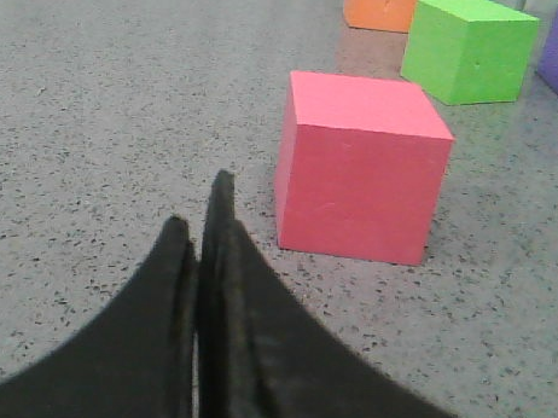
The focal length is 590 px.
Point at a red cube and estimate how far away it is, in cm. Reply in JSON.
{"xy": [366, 141], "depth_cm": 23.1}
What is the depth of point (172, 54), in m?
0.477
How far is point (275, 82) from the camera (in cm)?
43.9
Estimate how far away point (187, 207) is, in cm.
27.8
